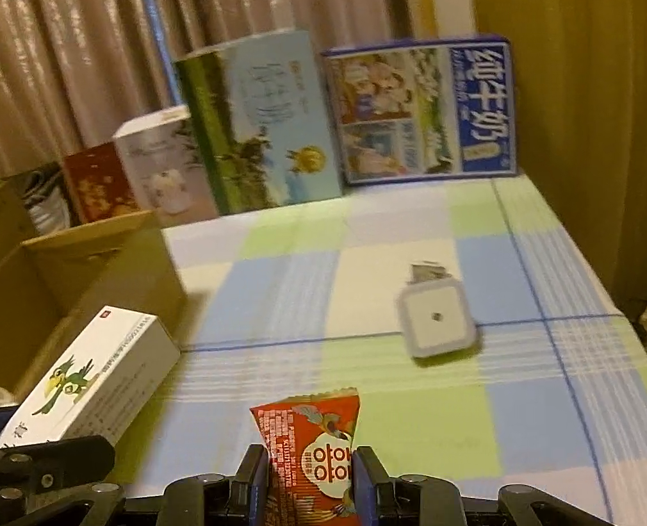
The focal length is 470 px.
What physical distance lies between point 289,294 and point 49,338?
34.2cm

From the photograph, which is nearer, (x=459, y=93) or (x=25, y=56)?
(x=459, y=93)

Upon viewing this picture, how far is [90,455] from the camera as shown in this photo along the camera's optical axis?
0.16 metres

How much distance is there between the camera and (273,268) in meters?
0.61

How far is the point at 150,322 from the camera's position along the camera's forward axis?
20.0cm

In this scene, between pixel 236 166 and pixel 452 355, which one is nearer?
pixel 452 355

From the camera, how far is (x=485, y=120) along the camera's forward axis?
693mm

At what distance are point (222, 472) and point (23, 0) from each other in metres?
1.85

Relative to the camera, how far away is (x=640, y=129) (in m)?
0.76

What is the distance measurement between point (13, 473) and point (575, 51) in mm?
916

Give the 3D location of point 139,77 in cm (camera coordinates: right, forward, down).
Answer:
(-64.4, 155.0, -69.0)

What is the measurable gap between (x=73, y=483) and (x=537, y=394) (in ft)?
1.16

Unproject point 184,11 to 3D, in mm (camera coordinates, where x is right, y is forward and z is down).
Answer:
(-447, 1409, -864)

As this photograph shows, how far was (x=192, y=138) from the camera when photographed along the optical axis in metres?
0.71

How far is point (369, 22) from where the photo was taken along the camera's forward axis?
1.46 metres

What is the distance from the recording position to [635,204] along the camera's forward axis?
0.84 m

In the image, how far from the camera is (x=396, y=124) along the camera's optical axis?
723 millimetres

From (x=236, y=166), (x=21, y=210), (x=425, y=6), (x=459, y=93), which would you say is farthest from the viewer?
(x=21, y=210)

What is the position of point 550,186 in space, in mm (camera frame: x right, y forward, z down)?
(431, 841, -160)

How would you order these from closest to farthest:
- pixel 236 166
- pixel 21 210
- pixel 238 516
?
pixel 238 516, pixel 236 166, pixel 21 210

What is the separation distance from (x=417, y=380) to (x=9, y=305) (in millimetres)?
495

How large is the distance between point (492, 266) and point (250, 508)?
494mm

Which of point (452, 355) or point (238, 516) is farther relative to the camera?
point (452, 355)
